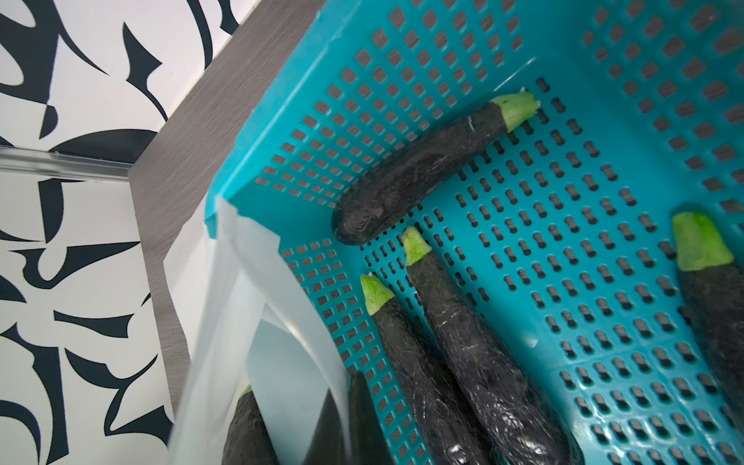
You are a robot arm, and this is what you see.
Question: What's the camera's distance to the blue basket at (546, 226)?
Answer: 16.1 cm

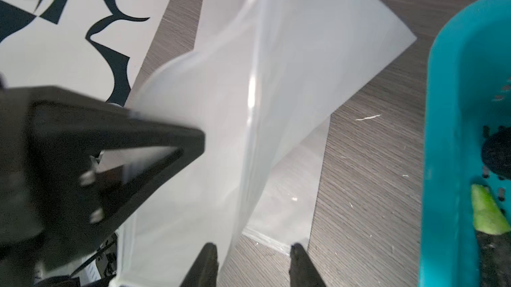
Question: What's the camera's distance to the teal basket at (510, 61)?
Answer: 13.5 cm

